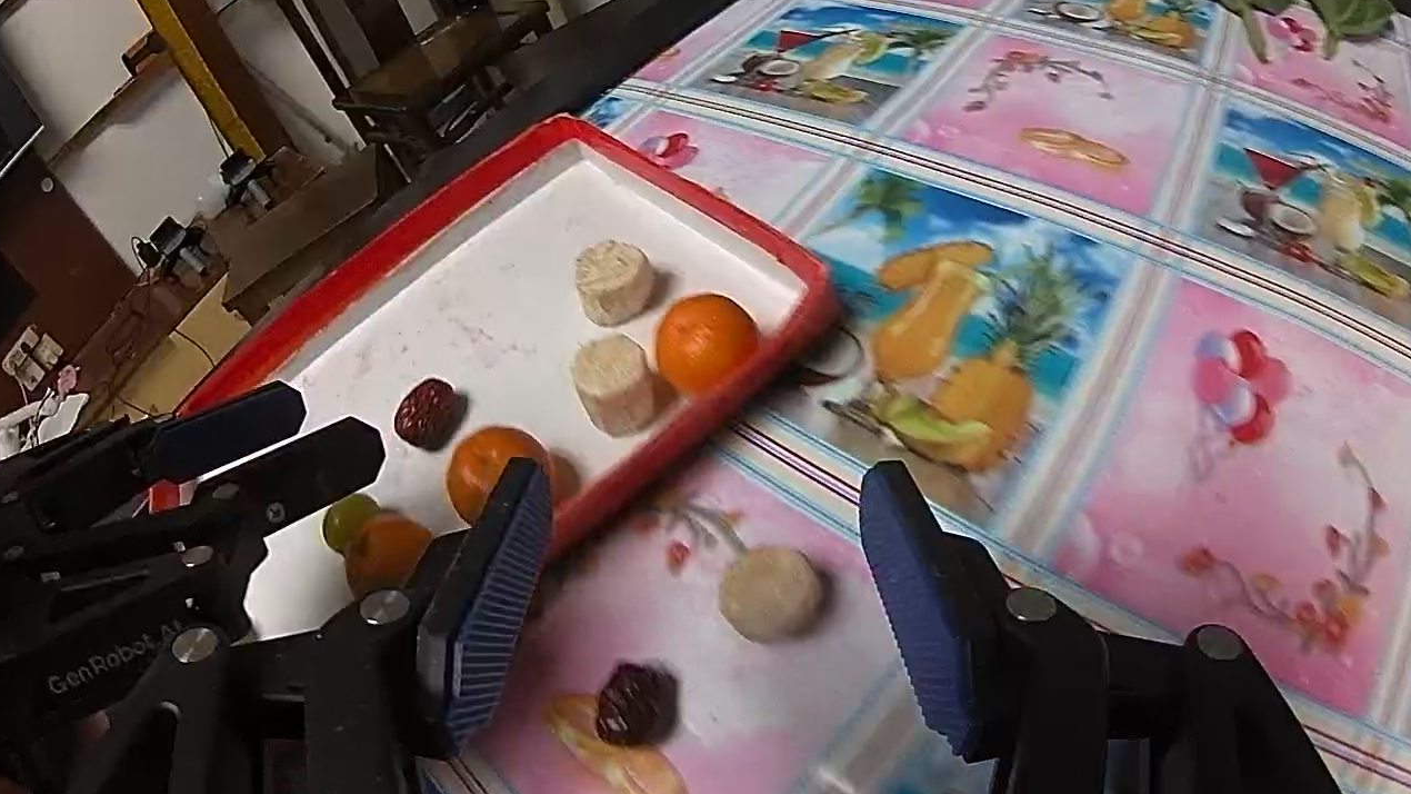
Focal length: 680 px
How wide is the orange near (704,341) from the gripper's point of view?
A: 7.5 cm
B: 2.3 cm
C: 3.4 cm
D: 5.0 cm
C
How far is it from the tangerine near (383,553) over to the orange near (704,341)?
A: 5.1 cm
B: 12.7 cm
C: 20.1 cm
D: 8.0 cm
B
